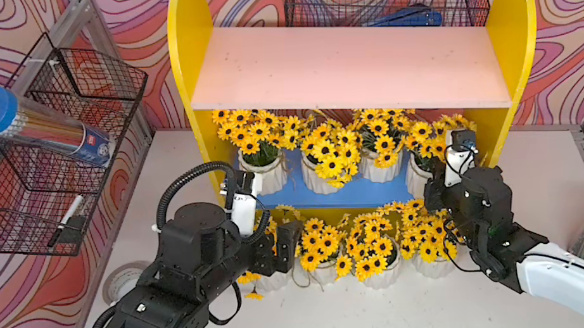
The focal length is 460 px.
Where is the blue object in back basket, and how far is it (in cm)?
(418, 16), 90.3 cm
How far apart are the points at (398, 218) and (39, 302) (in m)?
0.675
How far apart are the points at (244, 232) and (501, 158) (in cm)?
45.6
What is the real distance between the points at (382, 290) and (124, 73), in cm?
64.9
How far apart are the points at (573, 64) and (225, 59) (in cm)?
83.7
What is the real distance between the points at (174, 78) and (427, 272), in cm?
59.8
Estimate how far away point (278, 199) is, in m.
0.913
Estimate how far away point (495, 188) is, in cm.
63.7
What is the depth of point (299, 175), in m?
0.919
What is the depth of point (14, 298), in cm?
77.8
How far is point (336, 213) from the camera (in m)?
0.903
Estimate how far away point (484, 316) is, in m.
0.903
